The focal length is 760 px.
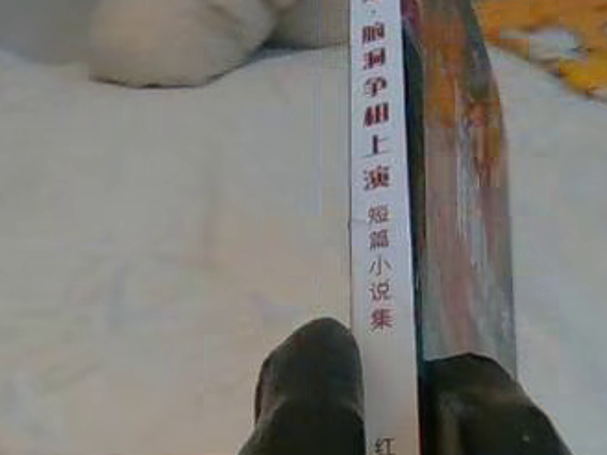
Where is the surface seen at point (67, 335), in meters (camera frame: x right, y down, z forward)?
(-0.140, 0.065, 0.449)

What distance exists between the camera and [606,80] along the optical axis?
884mm

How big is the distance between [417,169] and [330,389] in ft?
0.12

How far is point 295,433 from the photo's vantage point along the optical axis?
0.227 ft

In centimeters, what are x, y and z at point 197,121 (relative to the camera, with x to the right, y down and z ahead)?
(-11.0, -10.8, 80.4)

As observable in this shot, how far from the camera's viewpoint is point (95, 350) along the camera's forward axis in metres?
0.43

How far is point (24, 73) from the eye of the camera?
98.6cm

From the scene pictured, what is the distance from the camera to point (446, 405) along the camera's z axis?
0.251 feet

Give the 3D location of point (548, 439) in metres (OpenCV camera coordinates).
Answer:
(0.023, 0.020, 0.069)

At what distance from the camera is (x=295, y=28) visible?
1.07m

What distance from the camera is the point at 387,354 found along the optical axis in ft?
0.28

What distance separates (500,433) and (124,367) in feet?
1.23

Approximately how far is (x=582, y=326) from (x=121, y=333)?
274 millimetres

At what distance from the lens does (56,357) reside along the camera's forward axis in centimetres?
42.9

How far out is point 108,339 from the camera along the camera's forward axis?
0.44 m
